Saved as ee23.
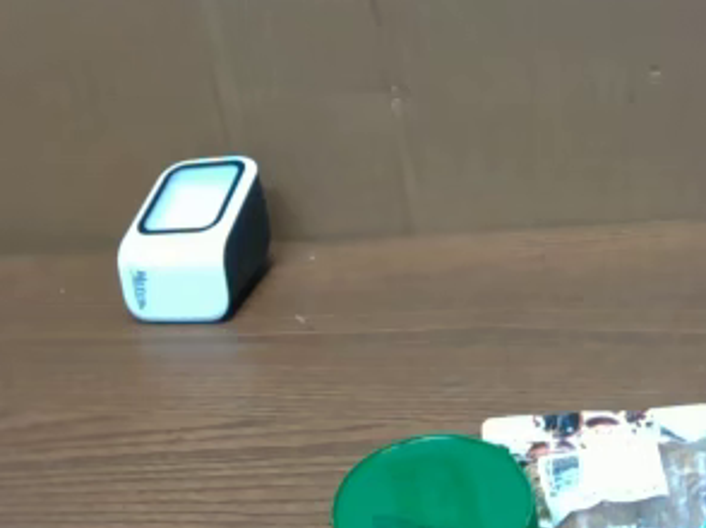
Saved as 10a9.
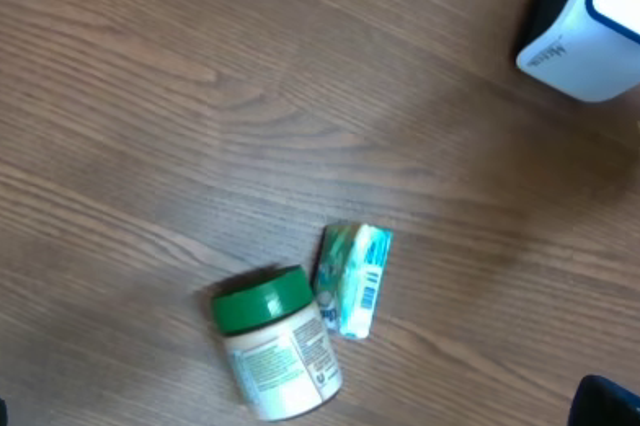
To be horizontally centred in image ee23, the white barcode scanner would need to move right.
